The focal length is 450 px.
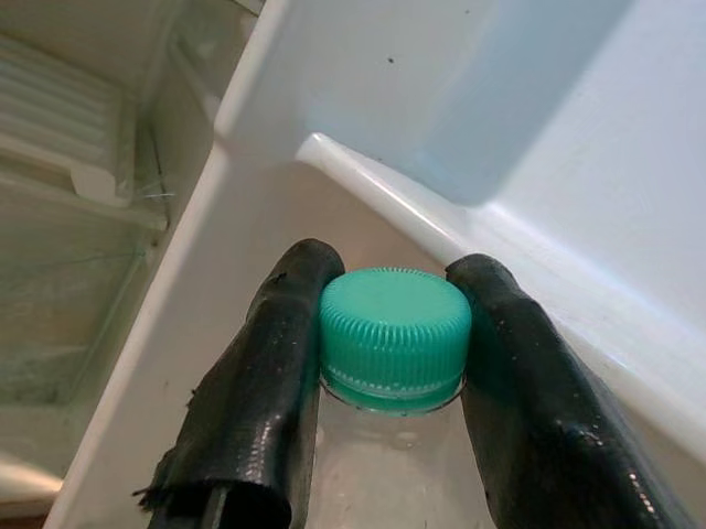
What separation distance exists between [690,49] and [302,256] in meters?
0.13

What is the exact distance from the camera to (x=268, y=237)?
12.9 centimetres

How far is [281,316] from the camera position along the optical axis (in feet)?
0.24

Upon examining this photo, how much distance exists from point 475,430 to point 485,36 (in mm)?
124

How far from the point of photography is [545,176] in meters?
0.15

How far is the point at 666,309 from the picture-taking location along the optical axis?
13.9 centimetres

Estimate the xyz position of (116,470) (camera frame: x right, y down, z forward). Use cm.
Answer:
(-9.1, 8.1, 16.7)

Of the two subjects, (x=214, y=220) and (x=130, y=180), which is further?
(x=130, y=180)

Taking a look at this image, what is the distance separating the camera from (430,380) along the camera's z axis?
0.07 metres

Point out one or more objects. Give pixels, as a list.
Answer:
- teal-capped clear bottle (395, 336)

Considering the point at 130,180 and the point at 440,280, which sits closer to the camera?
the point at 440,280

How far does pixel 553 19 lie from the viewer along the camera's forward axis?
0.14 metres

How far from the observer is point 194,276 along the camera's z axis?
132 mm

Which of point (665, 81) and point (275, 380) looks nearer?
point (275, 380)

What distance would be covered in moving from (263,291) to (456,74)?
10.6cm

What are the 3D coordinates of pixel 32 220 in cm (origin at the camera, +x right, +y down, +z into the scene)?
(-21.8, -2.5, 29.7)

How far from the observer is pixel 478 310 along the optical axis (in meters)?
0.08

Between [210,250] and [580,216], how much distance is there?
0.12 m
